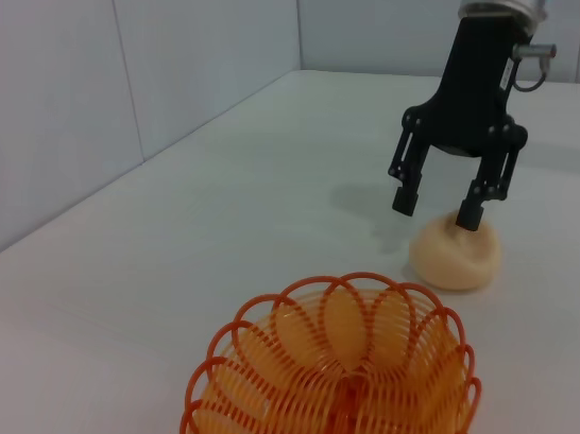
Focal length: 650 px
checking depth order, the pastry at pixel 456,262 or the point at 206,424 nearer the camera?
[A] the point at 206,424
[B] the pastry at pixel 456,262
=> [A] the point at 206,424
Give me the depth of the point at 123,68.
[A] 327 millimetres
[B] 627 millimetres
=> [B] 627 millimetres
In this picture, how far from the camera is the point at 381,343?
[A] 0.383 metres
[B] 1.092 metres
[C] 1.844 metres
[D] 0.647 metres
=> [A] 0.383 metres
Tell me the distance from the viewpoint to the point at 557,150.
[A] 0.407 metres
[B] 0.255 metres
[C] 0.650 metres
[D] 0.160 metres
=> [C] 0.650 metres
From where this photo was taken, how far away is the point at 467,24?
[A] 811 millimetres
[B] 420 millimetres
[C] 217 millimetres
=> [B] 420 millimetres
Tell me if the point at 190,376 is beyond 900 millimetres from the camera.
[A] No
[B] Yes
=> [A] No
